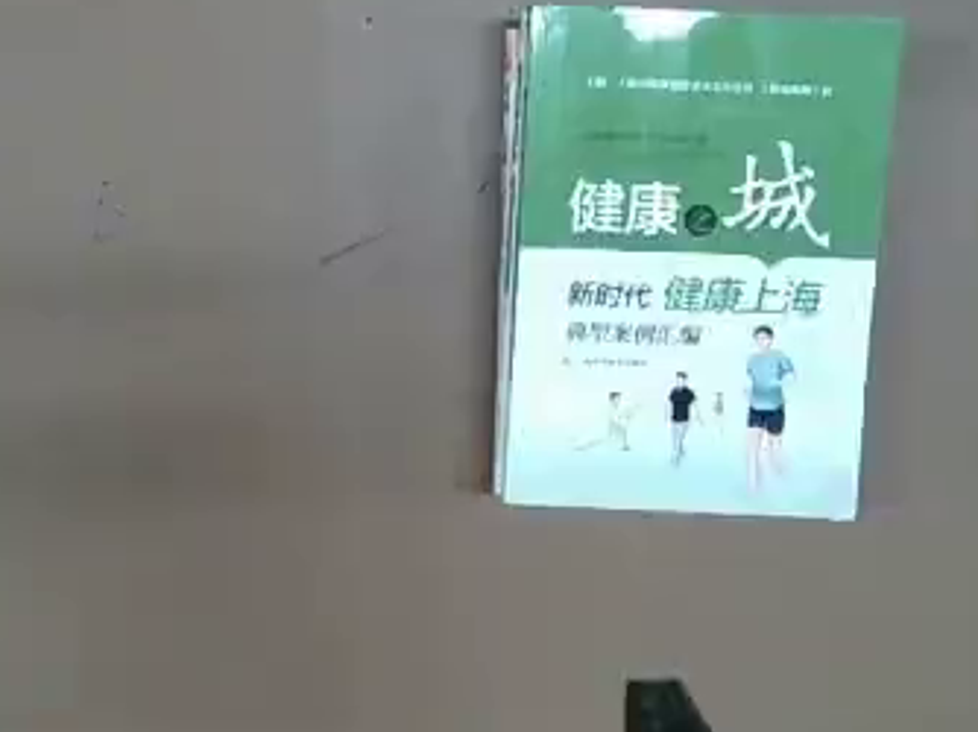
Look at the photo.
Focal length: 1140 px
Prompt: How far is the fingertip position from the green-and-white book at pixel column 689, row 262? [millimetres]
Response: Estimated at 423mm.

